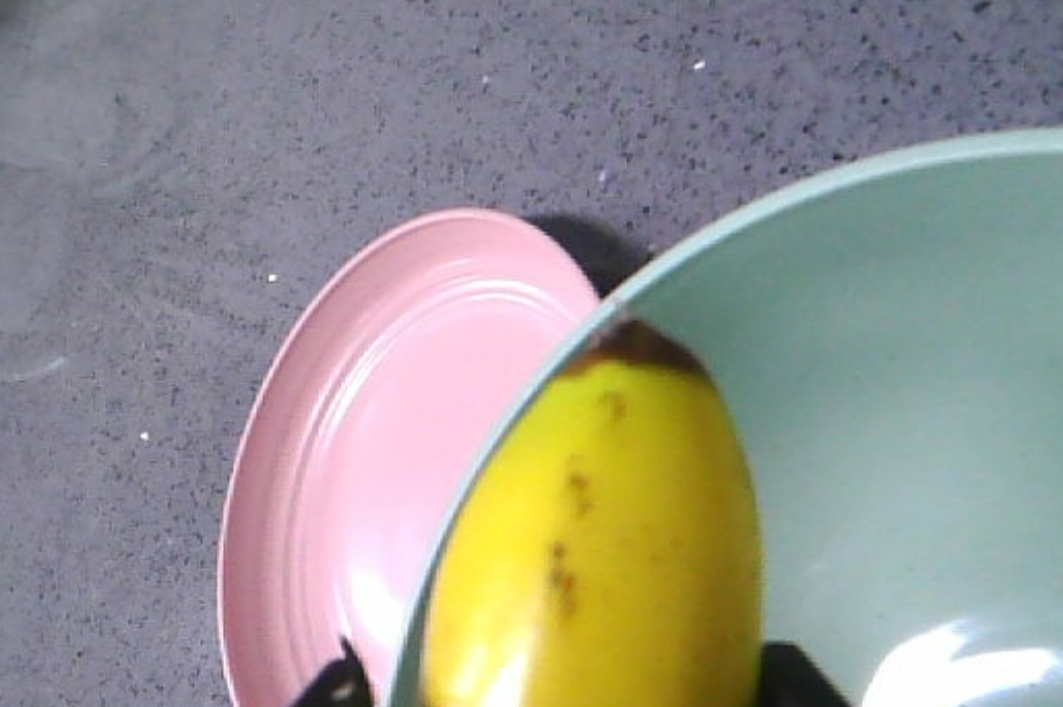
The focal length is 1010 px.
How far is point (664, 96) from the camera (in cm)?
31.9
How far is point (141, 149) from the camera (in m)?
0.608
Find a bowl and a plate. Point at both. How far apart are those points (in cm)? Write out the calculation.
Bowl: at (993, 431), depth ≈ 18.3 cm
Plate: at (393, 431), depth ≈ 36.6 cm
Difference in the image plane ≈ 13.5 cm
Depth difference = 36.6 - 18.3 = 18.3 cm
Straight-line distance = √(difference in the image plane² + depth difference²) = √(13.5² + 18.3²) = 22.7 cm
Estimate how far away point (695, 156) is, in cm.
30.4
